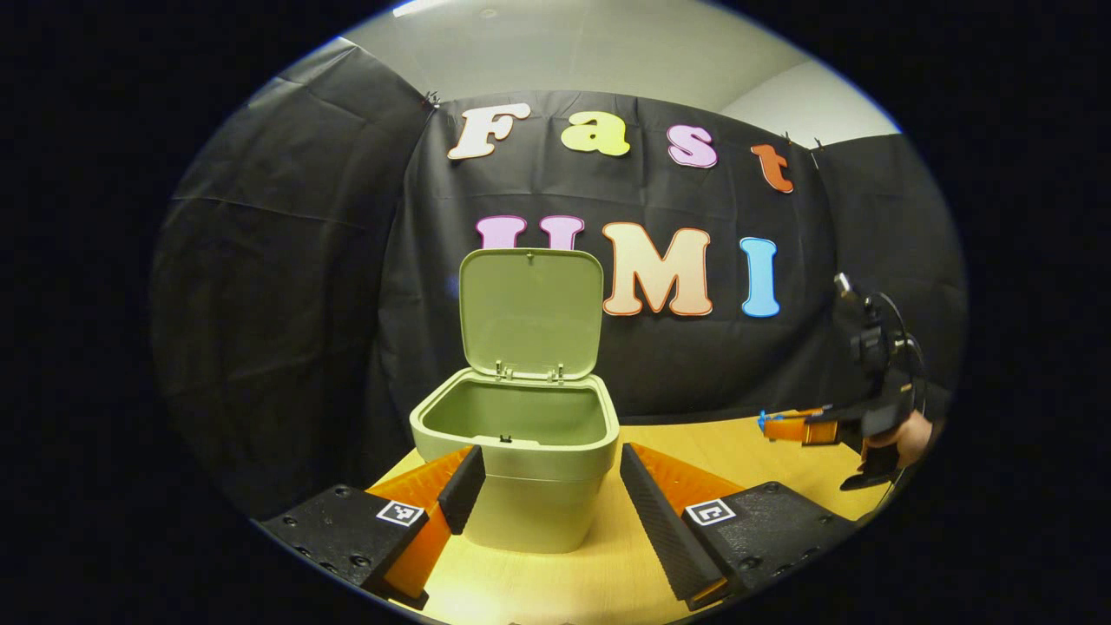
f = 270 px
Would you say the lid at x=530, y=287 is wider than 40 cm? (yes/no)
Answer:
No.
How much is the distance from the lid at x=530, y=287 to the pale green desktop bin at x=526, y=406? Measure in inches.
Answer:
Roughly 7.5 in.
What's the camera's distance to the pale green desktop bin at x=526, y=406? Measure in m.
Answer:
Roughly 0.370 m.
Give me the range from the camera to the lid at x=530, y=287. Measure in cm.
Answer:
Roughly 33.5 cm.
